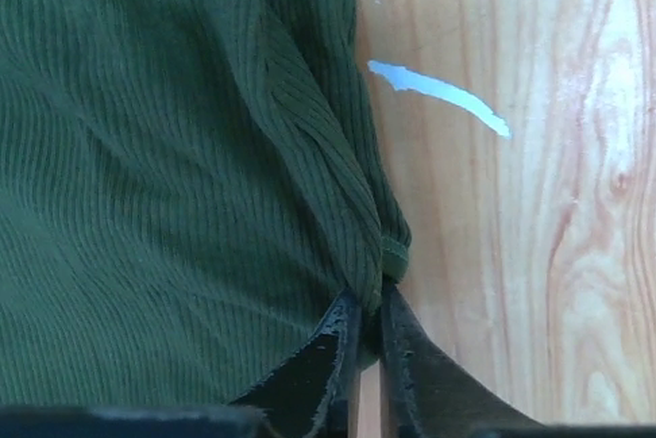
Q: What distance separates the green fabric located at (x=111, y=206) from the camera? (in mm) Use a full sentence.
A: Looking through the camera, the green fabric located at (x=111, y=206) is about 140 mm away.
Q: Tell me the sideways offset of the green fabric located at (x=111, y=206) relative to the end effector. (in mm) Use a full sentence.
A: Measured sideways from the fingers, the position of the green fabric located at (x=111, y=206) is 63 mm to the left.
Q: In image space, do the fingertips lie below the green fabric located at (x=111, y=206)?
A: Yes.
